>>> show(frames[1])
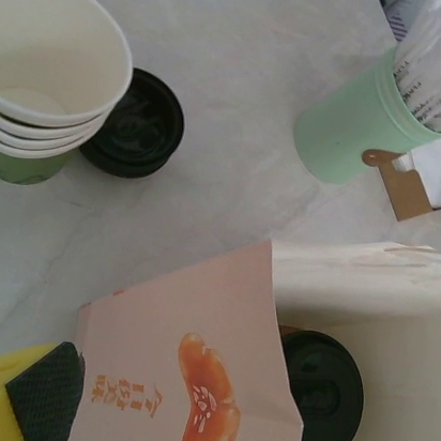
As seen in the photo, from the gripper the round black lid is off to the left.
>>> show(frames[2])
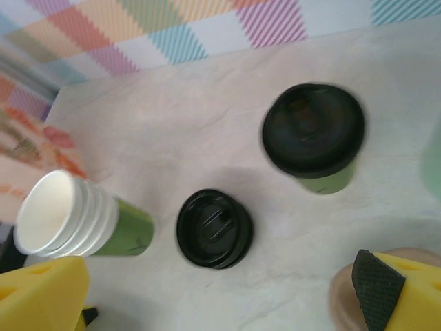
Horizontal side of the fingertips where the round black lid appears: right
